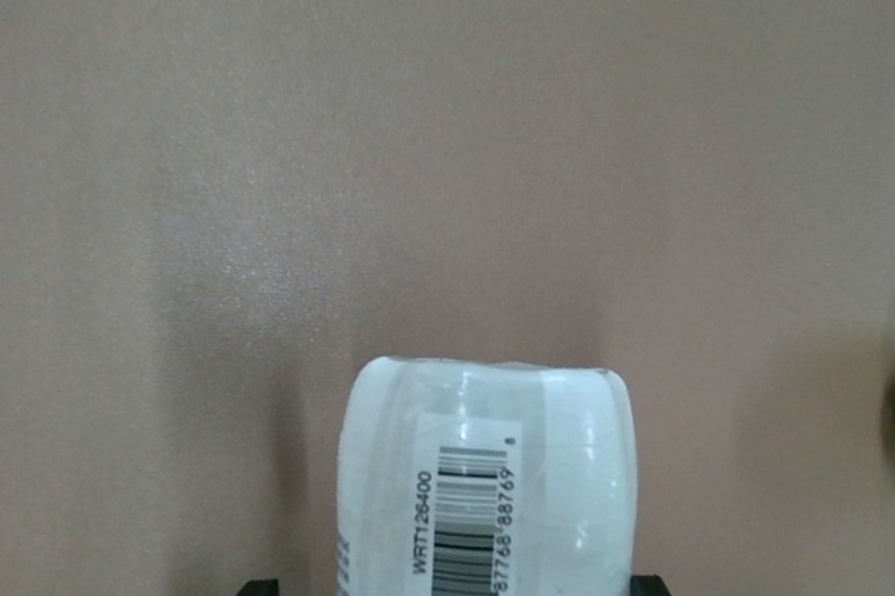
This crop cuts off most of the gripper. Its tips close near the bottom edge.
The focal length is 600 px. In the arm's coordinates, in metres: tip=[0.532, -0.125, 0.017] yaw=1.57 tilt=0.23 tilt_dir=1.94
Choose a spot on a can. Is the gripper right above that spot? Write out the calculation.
Can: pixel (487, 538)
Spot straight below the gripper: (455, 587)
Offset right in the picture ≈ 0.000 m
Offset up in the picture ≈ 0.027 m
Picture right, in the arm's axes = (cos(yaw), sin(yaw)) = (cos(1.57), sin(1.57)) = (0.001, 1.000)
Picture up, in the arm's axes = (-sin(yaw), cos(yaw)) = (-1.000, 0.001)
Move = offset right * picture right + offset up * picture up = 0.000 * (0.001, 1.000) + 0.027 * (-1.000, 0.001) = (-0.027, 0.000) m
Target = tip + move = (0.532, -0.125) + (-0.027, 0.000) = (0.505, -0.125) m
Distance to move = sqrt((-0.027)^2 + 0.000^2) = 0.027 m
Lined up (within 0.02 m)? 0.027 >= 0.02, so no
